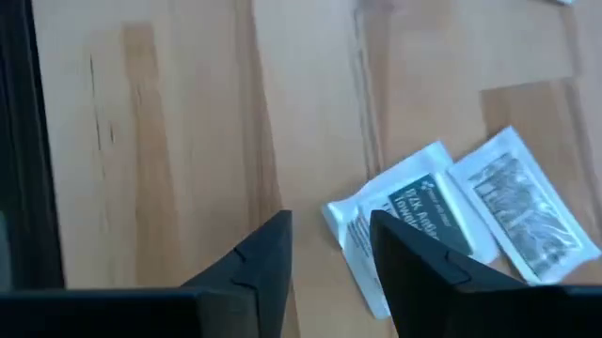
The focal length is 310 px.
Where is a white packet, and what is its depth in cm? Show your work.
Position in the image: (500, 178)
Endpoints: (479, 147), (567, 273)
Size in the image = √((567 - 479)² + (273 - 147)²) = 154 px
Physical size ≈ 6.7 cm
Distance from the camera = focal length × physical size / size in the image = 310 × 6.7 / 154 = 13.5 cm
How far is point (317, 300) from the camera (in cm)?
13.5
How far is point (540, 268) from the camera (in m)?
0.133
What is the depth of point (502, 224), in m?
0.133
